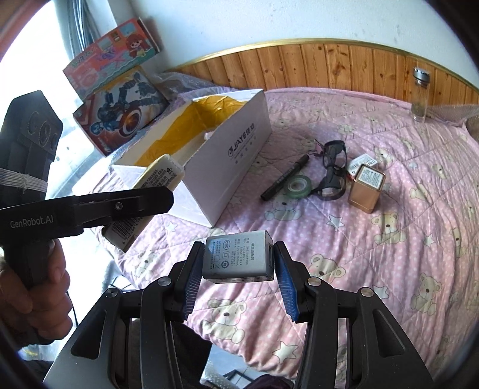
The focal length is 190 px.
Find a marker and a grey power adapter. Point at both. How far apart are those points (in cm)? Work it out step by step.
Marker: at (275, 188), depth ≈ 30.9 cm
Grey power adapter: at (242, 257), depth ≈ 10.3 cm
Difference in the image plane ≈ 8.0 cm
Depth difference = 30.9 − 10.3 = 20.6 cm
Total distance = √(difference in the image plane² + depth difference²) = √(8.0² + 20.6²) = 22.1 cm
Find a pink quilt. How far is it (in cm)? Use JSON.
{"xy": [345, 249], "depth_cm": 21.1}
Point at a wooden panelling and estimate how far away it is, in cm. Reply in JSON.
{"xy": [313, 51], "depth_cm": 47.6}
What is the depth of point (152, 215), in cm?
11.0
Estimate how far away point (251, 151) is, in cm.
37.0
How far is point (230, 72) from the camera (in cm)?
71.0
